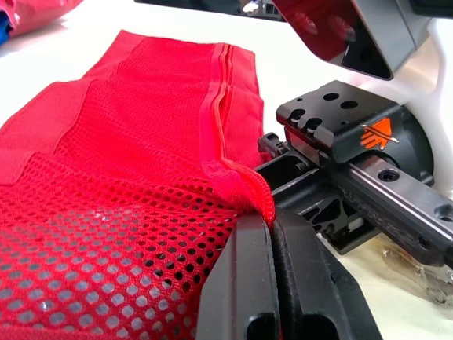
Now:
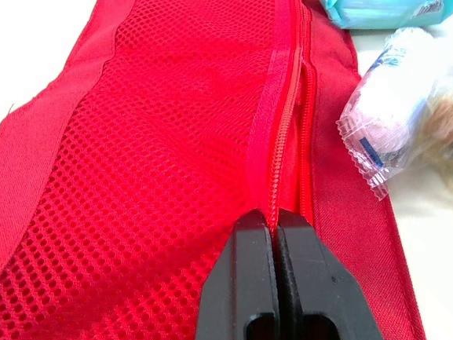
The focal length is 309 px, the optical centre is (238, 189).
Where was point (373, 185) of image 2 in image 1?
hidden
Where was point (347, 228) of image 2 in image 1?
hidden
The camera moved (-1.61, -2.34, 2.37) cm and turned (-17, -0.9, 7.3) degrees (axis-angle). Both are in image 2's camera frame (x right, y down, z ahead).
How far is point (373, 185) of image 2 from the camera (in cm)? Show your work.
In image 1: hidden, so can't triangulate
Depth ≈ 12.8 cm
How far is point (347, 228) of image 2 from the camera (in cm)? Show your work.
In image 1: hidden, so can't triangulate
Depth ≈ 12.1 cm
